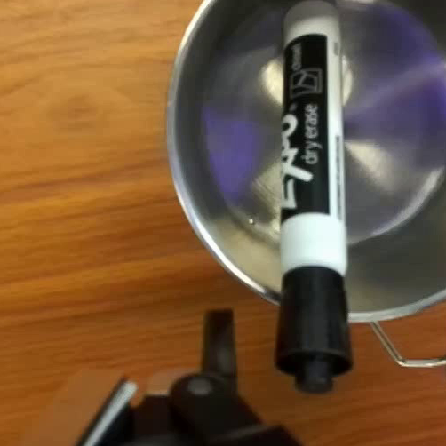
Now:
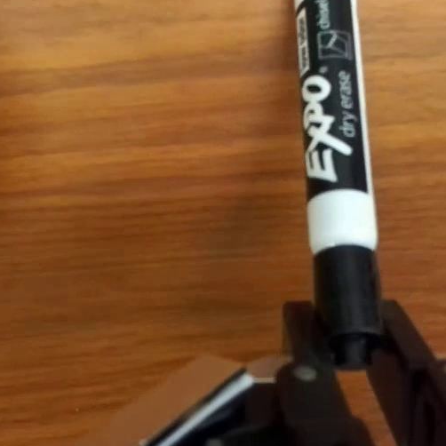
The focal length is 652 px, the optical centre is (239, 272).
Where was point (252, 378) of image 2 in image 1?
on the gripper
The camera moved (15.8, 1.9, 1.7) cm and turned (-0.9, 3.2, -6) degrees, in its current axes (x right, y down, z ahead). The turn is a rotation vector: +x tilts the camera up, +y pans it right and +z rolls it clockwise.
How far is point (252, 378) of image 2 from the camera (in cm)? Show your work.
Match in image 1: it moves with the camera, so can't triangulate
Depth ≈ 12.6 cm
